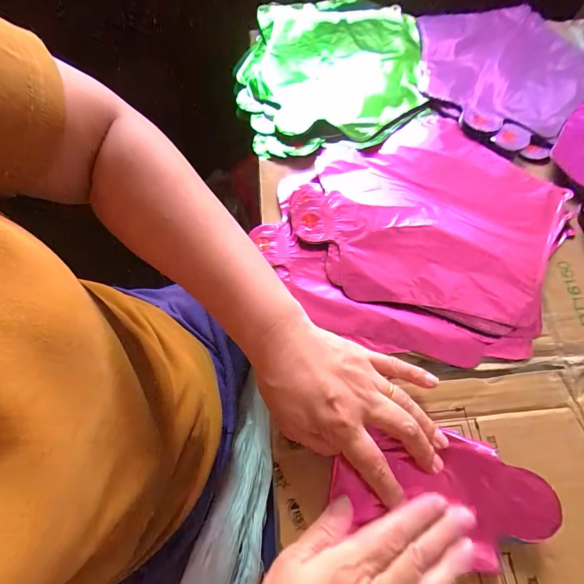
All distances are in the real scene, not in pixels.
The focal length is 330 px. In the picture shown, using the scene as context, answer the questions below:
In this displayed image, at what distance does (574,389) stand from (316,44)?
49.5 centimetres

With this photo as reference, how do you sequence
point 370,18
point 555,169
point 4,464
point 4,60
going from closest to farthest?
point 4,464, point 4,60, point 555,169, point 370,18

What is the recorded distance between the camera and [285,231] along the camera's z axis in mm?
313

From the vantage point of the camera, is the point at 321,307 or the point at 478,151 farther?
the point at 478,151

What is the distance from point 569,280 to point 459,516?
240mm

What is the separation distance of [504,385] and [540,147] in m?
0.283

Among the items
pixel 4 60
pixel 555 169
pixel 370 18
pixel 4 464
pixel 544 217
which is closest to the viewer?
pixel 4 464

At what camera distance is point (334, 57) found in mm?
423

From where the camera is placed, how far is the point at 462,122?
38.0cm

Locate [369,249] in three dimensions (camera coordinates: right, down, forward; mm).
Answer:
(72, -40, 306)

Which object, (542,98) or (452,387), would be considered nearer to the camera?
(452,387)

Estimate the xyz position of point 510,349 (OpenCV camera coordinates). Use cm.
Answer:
(18.7, 4.9, 28.2)

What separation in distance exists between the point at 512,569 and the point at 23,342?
330mm

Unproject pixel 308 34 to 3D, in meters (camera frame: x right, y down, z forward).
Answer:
(0.022, -0.336, 0.430)

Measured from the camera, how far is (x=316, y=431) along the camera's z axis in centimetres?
22.3

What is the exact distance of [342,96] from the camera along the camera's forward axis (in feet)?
1.396

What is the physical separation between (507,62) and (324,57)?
24.4cm

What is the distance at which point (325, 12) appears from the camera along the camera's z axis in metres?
0.489

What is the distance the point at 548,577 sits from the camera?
8.80 inches

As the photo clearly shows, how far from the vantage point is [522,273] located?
0.303 metres

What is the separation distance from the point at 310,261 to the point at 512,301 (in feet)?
0.598

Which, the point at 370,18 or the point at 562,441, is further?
the point at 370,18

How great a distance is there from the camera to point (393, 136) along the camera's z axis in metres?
0.368
